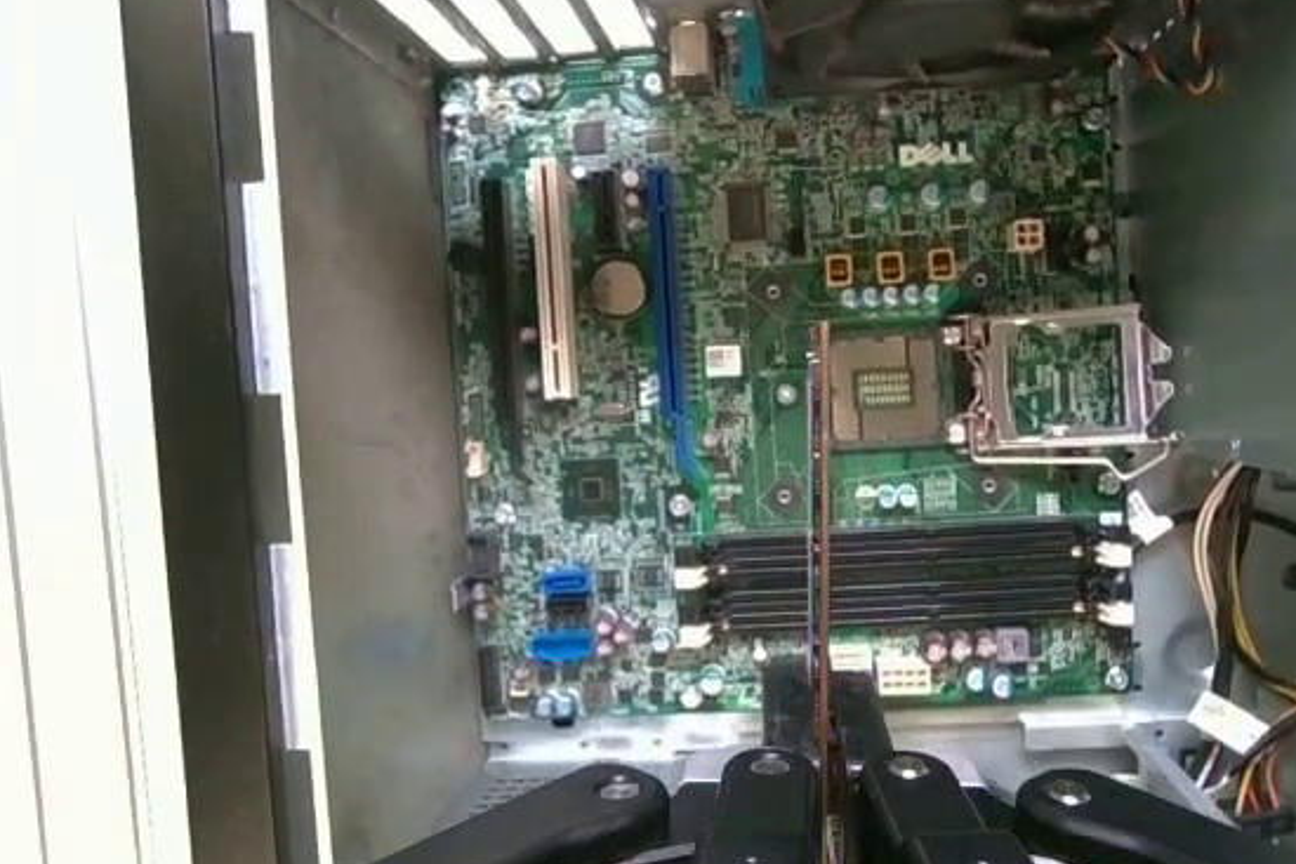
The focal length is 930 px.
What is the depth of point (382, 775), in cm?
27.8
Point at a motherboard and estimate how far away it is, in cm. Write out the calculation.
Pixel: (653, 231)
Edges: (461, 394), (1137, 373)
Size in the image = sqrt((1137 - 461)^2 + (394 - 373)^2) = 676 px
True size ≈ 24.2 cm
Depth = focal length * true size / size in the image = 930 * 24.2 / 676 = 33.3 cm
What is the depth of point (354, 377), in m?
0.28
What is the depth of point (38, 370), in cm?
36.4
